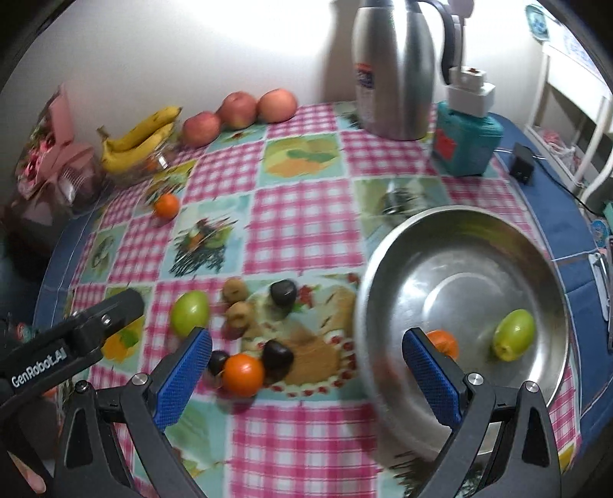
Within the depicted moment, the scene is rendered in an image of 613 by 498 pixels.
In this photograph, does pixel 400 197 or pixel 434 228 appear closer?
pixel 434 228

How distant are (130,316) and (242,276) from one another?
5.30 inches

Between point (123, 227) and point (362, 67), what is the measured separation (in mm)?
464

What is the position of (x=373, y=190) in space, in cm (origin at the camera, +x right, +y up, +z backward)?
(8.1, 8.6, -26.1)

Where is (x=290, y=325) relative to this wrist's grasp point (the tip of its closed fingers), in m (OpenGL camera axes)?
(-0.014, -0.019, -0.075)

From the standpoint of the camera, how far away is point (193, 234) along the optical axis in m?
0.28

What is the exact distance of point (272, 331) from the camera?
204 mm

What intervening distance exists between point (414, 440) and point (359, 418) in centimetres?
5.3

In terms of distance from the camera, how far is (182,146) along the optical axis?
0.41m

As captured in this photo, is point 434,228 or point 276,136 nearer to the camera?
point 434,228

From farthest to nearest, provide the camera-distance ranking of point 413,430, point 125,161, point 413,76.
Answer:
point 125,161 → point 413,76 → point 413,430

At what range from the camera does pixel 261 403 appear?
173mm

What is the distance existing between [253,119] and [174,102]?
204mm

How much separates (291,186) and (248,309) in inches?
6.50

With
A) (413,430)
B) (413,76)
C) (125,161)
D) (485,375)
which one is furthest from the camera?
(125,161)

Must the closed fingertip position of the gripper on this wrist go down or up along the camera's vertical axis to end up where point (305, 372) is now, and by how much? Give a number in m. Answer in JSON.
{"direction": "down", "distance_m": 0.055}

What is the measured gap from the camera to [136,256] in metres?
0.28

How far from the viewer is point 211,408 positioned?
0.17m

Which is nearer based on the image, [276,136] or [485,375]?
[485,375]

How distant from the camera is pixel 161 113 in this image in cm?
33.0

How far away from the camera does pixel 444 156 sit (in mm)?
256

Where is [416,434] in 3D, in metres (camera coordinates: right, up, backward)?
(0.077, -0.119, -0.117)

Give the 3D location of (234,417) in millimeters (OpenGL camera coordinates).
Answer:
(-62, -136, -169)

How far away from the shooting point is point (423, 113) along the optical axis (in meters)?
0.27

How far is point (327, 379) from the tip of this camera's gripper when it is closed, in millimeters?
77

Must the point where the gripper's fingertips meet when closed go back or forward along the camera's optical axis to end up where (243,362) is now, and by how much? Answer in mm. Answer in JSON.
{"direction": "forward", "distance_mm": 34}

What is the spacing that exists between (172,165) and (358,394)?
483 millimetres
